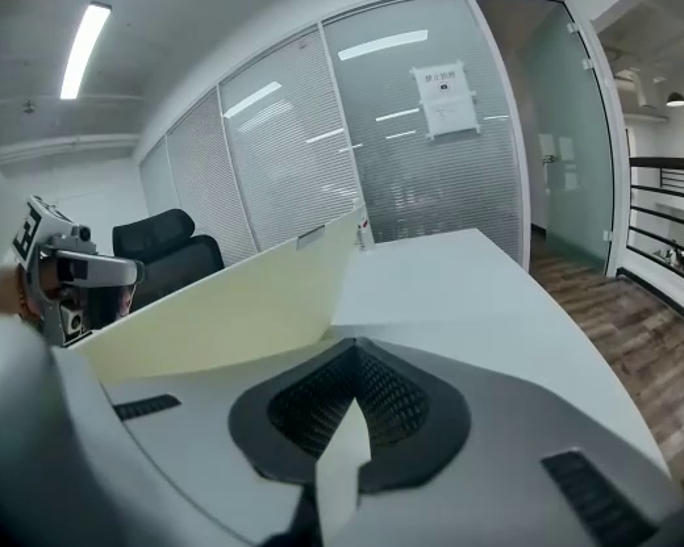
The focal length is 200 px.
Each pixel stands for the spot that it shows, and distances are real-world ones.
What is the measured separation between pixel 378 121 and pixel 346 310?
120.4 cm

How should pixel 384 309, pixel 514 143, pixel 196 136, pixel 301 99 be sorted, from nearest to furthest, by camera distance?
1. pixel 384 309
2. pixel 514 143
3. pixel 301 99
4. pixel 196 136

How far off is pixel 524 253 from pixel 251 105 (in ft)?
7.716

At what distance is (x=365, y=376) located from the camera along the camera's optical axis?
0.101m

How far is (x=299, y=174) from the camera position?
4.399 ft

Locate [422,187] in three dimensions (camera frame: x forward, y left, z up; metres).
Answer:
(1.124, -0.512, 0.540)

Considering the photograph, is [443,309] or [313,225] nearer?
[443,309]

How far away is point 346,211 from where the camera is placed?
134.8 cm

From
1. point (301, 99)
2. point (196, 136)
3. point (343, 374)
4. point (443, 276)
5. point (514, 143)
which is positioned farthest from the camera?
point (196, 136)

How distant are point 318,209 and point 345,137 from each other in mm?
542

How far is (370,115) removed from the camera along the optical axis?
3.343ft

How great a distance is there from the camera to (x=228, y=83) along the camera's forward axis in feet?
3.828

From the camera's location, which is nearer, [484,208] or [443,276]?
[443,276]

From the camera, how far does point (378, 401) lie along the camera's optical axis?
0.091m

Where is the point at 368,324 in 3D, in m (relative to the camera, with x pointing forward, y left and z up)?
(0.382, -0.051, -0.099)

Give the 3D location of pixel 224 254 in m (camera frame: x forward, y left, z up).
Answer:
(1.939, 1.233, 0.174)

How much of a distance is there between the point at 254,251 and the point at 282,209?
532 millimetres

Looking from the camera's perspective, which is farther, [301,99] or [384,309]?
[301,99]

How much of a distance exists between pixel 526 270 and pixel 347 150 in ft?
5.012

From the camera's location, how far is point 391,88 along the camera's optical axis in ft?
2.957

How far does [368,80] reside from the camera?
917mm

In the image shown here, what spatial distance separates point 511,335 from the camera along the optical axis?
0.237 metres

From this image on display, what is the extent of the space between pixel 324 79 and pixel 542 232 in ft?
9.473
